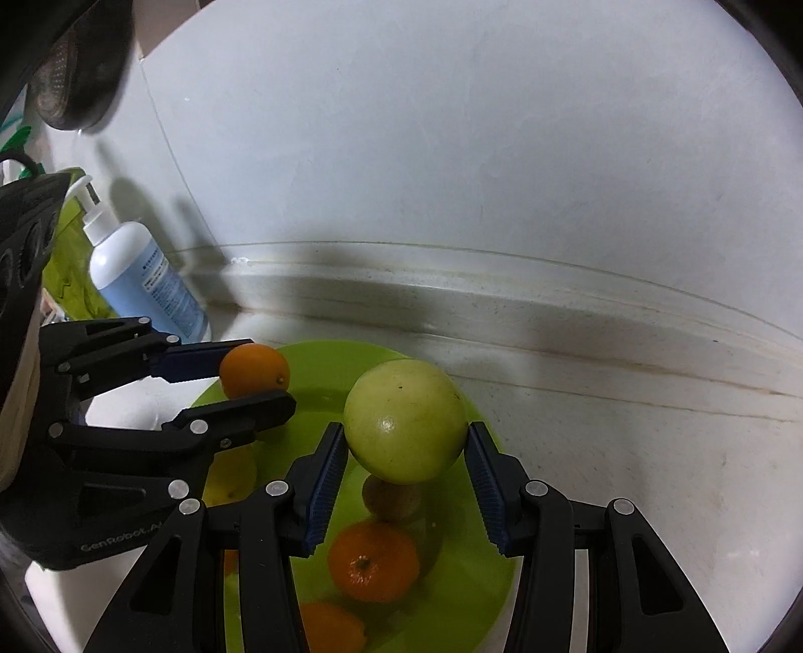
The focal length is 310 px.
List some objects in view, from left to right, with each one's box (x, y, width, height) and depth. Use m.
1. green plate: [224, 341, 290, 312]; 0.107 m
2. brown round fruit: [362, 475, 61, 47]; 0.123 m

